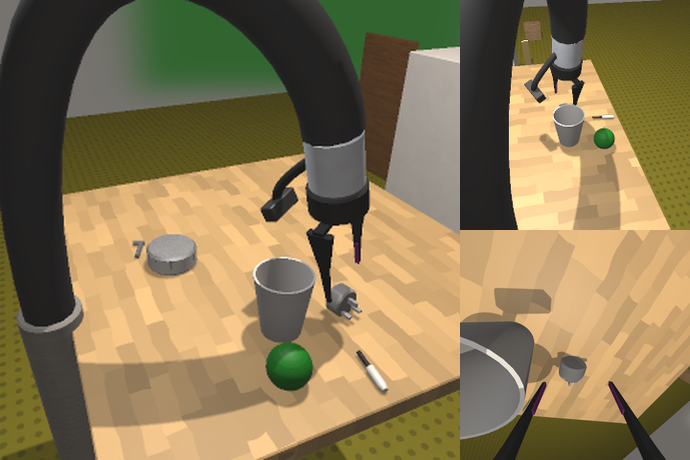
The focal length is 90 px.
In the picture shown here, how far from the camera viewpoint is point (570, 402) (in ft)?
0.706

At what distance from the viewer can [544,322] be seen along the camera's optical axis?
13.5cm

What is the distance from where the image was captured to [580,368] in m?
0.133

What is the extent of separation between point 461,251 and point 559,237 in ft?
0.336

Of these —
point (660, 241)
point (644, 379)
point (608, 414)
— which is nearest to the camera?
point (660, 241)

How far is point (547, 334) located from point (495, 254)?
0.339 feet

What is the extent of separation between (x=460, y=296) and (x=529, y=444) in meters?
2.845

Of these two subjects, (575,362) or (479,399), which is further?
(575,362)

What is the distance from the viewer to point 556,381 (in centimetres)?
18.2

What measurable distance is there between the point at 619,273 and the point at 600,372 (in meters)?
0.179

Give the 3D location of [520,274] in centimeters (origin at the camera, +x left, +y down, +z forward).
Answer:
(6.6, -8.5, 10.8)

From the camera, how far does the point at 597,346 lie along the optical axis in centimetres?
17.0

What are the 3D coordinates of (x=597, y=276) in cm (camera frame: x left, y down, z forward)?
(-3.1, -9.6, 12.6)

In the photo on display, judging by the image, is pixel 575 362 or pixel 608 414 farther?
pixel 608 414

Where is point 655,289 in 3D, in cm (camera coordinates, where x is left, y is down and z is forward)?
(-13.5, -9.3, 15.0)

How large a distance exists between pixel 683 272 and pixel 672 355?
0.593 feet

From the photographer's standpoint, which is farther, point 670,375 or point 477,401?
point 670,375

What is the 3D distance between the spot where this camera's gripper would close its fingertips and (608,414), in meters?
0.243

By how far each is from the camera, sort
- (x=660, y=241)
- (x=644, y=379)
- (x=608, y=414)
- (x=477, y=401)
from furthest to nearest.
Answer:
(x=608, y=414), (x=644, y=379), (x=660, y=241), (x=477, y=401)

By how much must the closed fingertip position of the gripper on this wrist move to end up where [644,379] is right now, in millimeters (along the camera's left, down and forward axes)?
(-184, 42, 120)

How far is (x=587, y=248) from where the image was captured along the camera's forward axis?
0.367 ft

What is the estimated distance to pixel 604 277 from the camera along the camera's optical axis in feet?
0.421

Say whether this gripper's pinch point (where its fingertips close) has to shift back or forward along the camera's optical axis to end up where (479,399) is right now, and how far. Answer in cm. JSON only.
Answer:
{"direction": "back", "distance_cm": 3.7}

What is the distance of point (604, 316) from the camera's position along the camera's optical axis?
15.0cm

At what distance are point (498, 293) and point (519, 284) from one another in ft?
0.091

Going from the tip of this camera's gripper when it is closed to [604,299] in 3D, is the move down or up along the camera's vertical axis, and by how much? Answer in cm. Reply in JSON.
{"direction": "up", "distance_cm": 12.2}

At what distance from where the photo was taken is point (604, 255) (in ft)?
0.387
